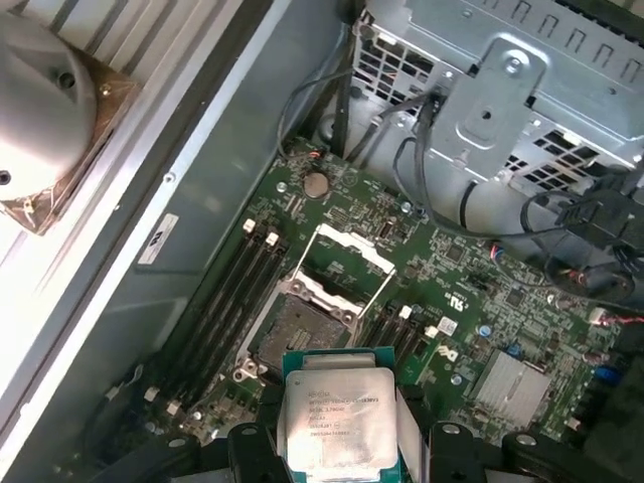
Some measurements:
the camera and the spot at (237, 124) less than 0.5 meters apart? Yes
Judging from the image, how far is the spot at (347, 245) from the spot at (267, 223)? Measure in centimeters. Around 6.7 centimeters, point to point.
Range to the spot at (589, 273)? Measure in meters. The spot at (589, 273) sits about 0.301 meters away.
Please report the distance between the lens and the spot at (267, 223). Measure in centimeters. Looks like 32.1 centimeters.
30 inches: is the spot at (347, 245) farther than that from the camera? No
